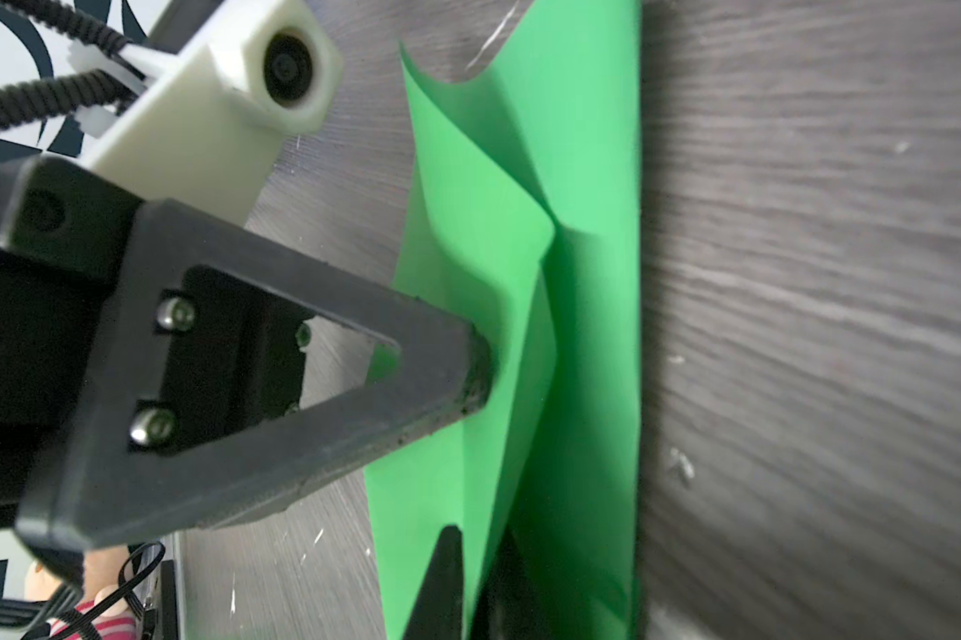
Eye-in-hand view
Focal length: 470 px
Query: The green paper seen at column 551, row 59 is the target. How far do I shift sideways and vertically to align?
Result: Translate 1.6 centimetres right and 8.1 centimetres up.
Query: Along the viewing direction, how far away is the green paper seen at column 551, row 59?
Result: Somewhere near 9.7 centimetres.
